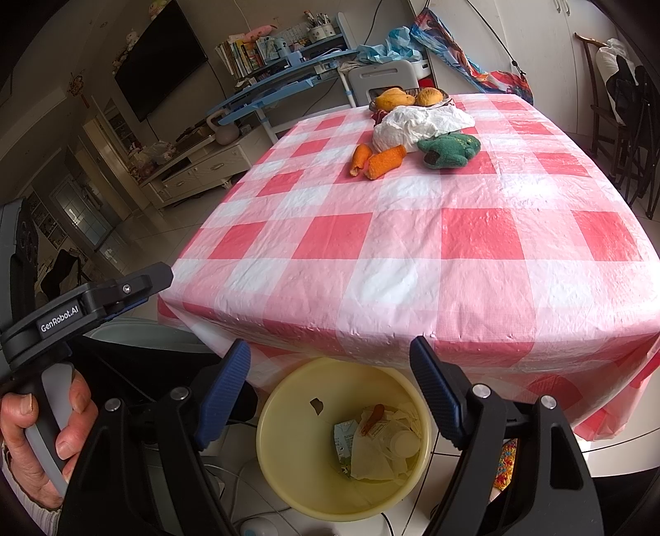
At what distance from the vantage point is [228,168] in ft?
5.01

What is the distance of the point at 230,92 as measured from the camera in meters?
1.39

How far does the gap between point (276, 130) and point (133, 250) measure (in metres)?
1.83

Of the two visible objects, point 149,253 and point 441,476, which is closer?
point 441,476

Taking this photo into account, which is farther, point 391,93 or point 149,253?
point 149,253

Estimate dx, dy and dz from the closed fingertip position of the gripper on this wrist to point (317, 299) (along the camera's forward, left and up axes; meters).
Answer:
(0.033, 0.009, 0.022)

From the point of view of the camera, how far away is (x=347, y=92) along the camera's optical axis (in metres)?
1.06

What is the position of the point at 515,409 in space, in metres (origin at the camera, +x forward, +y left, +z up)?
(0.062, -0.065, -0.046)

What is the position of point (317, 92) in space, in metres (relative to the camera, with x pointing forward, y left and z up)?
(1.262, 0.078, 1.134)

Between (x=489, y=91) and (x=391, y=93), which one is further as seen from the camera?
(x=489, y=91)

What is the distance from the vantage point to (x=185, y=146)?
1.60m

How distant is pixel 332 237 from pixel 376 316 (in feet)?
0.28

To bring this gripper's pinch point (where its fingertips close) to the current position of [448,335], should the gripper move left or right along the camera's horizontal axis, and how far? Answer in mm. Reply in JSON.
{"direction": "right", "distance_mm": 60}

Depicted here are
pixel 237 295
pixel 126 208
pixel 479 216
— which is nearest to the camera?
pixel 479 216

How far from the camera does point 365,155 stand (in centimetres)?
25.9

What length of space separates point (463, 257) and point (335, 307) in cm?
8.6

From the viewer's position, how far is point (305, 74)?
0.84 m

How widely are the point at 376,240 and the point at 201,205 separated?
1.94 m

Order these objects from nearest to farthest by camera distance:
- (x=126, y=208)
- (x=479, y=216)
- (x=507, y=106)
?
(x=479, y=216) < (x=507, y=106) < (x=126, y=208)

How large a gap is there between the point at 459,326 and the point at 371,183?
0.17 metres

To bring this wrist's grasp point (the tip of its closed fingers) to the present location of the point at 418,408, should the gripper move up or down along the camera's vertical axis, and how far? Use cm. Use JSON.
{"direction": "down", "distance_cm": 10.7}

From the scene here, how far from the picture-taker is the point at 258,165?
0.39 meters

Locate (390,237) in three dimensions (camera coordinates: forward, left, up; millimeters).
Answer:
(176, -43, 28)

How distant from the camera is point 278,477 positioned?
0.793 feet

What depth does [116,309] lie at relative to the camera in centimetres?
10.9

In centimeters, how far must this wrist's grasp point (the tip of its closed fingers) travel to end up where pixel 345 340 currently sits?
2.0

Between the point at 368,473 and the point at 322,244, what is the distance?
0.42 meters
